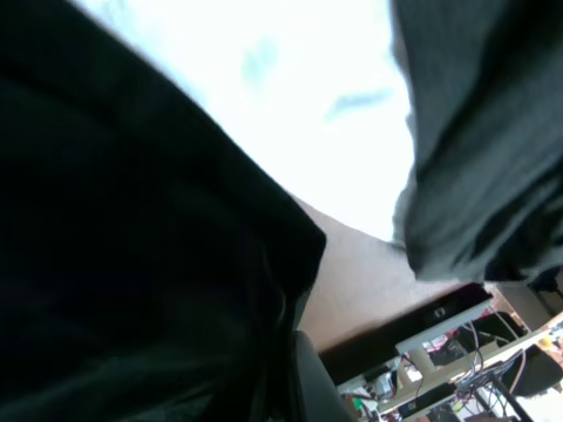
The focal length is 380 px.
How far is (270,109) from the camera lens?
9.8 centimetres

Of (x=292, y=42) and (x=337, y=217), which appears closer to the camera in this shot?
(x=292, y=42)

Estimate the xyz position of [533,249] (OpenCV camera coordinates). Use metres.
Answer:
(0.132, 0.020, 0.200)

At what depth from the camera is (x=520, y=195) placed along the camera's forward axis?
172 mm

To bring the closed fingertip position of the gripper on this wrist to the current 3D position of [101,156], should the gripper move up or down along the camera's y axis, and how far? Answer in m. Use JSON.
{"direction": "up", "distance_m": 0.048}

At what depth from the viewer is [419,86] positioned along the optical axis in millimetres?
110

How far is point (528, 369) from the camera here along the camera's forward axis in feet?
6.144

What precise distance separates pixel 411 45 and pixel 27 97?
0.294 ft

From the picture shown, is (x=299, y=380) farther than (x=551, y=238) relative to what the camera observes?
No

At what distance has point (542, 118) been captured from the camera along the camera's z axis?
0.416 feet

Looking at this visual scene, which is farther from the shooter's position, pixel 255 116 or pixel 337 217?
pixel 337 217

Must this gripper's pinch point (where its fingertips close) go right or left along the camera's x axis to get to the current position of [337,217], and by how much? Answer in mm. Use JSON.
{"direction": "right", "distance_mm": 25}

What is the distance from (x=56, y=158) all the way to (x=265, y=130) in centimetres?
5.1

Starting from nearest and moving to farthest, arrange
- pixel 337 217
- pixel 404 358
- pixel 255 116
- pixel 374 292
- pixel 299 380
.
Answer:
pixel 299 380 → pixel 255 116 → pixel 337 217 → pixel 374 292 → pixel 404 358

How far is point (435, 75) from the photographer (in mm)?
109

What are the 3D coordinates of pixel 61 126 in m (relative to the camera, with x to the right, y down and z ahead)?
(-0.048, -0.018, 0.081)

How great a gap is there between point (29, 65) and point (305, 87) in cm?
6.0

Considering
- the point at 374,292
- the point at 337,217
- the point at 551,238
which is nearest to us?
the point at 337,217

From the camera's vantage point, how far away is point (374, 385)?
0.346 metres

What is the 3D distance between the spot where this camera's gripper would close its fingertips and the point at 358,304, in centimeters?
17.8

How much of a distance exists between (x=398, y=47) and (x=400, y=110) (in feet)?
0.079

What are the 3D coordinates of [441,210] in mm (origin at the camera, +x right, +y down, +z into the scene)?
(66, 0, 159)

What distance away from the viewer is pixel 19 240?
0.327 ft

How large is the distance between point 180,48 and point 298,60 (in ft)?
0.092

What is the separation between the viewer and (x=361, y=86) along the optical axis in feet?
0.342

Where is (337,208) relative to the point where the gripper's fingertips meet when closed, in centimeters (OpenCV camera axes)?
(2.4, -3.6, 5.5)

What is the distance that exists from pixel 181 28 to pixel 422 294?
0.294 metres
